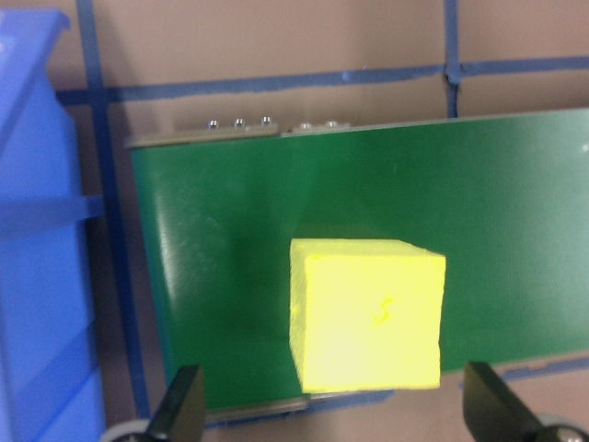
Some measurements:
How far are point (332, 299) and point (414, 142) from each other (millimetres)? 115
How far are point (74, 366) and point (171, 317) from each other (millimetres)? 74
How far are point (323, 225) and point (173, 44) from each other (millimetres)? 162
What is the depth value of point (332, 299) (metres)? 0.17
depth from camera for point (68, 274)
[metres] 0.25
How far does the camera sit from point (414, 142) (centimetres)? 24
